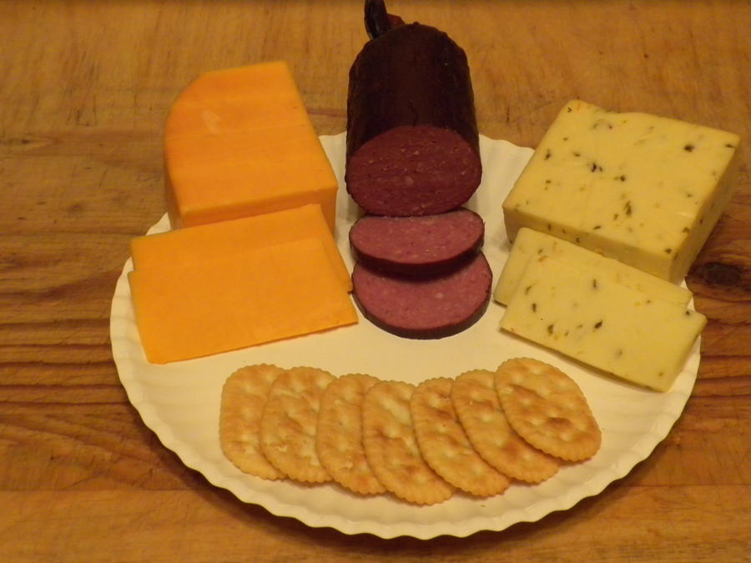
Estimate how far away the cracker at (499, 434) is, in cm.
41.6
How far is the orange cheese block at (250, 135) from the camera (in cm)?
49.8
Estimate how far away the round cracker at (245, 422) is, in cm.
42.2
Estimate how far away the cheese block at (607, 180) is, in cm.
48.4
